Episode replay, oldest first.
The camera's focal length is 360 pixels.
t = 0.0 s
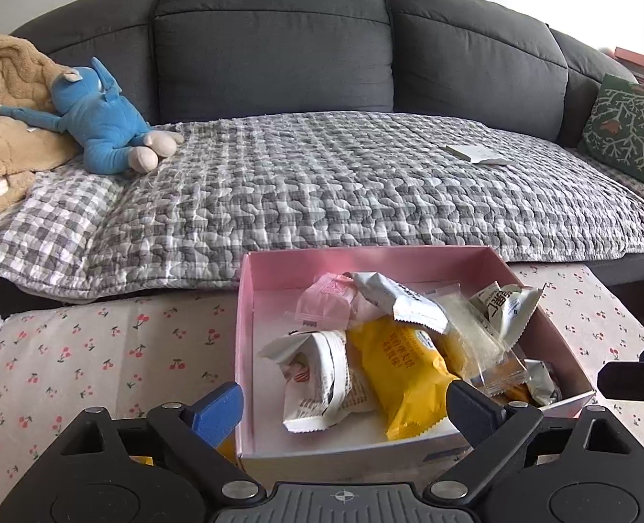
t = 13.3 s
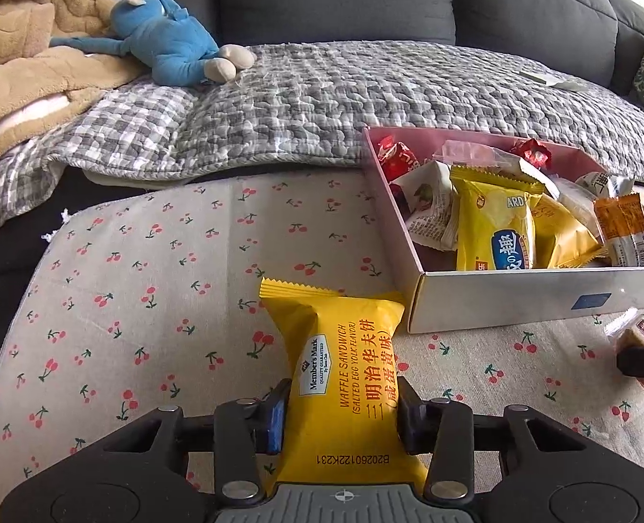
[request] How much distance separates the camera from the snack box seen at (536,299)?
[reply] The depth is 17.8 centimeters.
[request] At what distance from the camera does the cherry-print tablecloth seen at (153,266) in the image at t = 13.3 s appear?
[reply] About 24.7 centimeters.
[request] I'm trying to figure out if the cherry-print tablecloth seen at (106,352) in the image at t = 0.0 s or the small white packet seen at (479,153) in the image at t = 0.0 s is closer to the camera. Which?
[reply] Should be the cherry-print tablecloth.
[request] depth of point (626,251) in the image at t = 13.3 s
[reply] Looks like 18.9 centimeters.
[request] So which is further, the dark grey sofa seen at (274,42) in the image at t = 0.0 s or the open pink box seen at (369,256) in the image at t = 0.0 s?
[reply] The dark grey sofa sits farther back.
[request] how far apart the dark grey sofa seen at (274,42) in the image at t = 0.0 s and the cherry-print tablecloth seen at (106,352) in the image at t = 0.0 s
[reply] Best guess: 71.2 centimeters.
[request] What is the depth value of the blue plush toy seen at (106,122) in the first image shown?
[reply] The camera is 50.6 centimeters from the blue plush toy seen at (106,122) in the first image shown.
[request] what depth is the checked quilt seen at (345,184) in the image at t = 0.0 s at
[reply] I'd say 41.1 centimeters.
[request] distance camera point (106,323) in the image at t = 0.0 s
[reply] 30.1 centimeters from the camera.
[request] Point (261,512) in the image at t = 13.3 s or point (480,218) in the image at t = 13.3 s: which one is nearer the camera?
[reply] It's point (261,512) in the image at t = 13.3 s.
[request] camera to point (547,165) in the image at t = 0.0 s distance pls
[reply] That's 57.0 centimeters.
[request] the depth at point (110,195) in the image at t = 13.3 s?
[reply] Maybe 33.1 centimeters.
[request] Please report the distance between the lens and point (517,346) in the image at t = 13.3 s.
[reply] It's 18.5 centimeters away.
